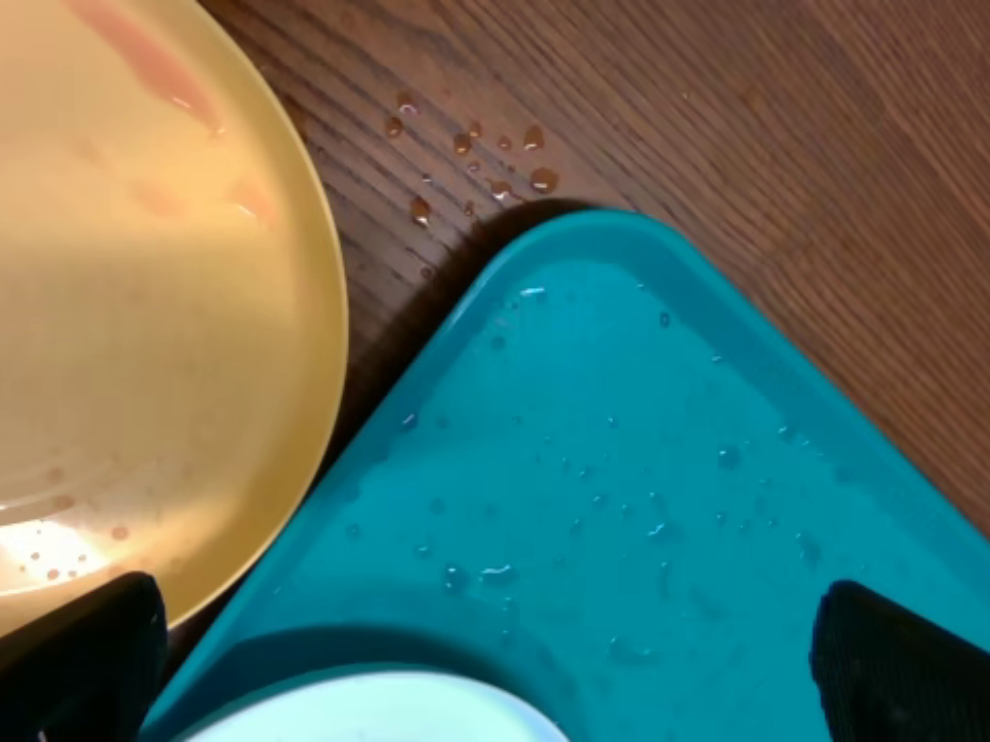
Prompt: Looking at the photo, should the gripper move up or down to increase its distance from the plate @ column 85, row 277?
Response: Down

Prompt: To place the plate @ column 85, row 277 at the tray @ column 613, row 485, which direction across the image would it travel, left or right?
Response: Right

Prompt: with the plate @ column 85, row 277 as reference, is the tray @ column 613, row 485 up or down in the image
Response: Down

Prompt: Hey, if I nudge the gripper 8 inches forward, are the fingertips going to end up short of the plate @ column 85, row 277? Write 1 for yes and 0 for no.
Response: 0

